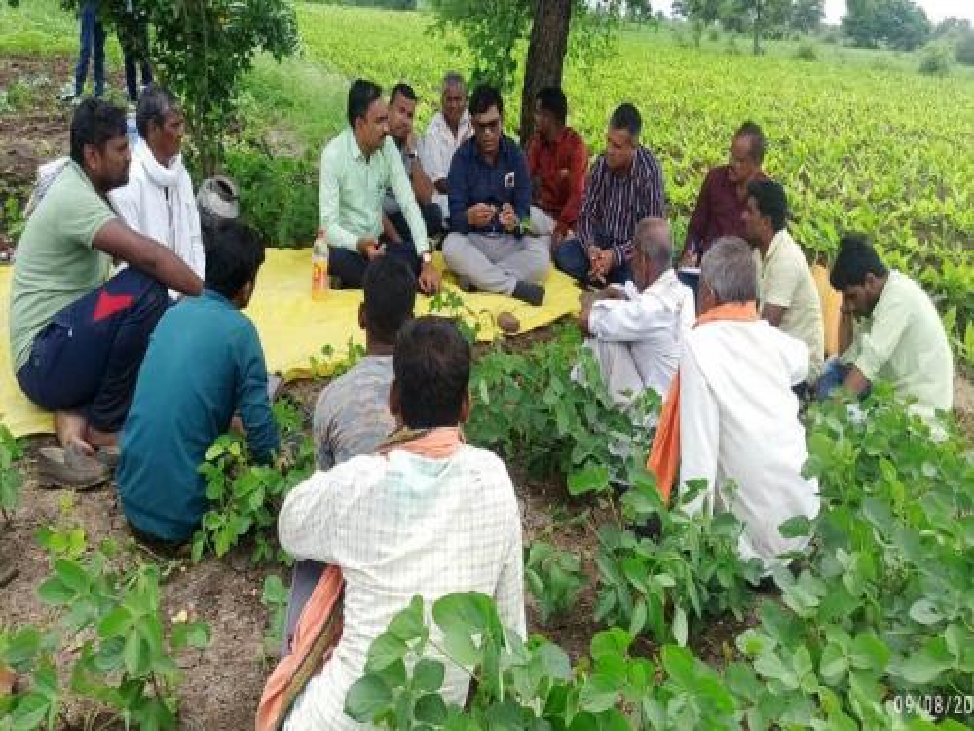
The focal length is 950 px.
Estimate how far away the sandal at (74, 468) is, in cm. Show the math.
Edges: (37, 464), (111, 473)
True size ≈ 30.0 cm
Size in the image = √((111 - 37)² + (473 - 464)²) = 75 px
Distance = focal length · true size / size in the image = 950 · 30.0 / 75 = 380.0 cm
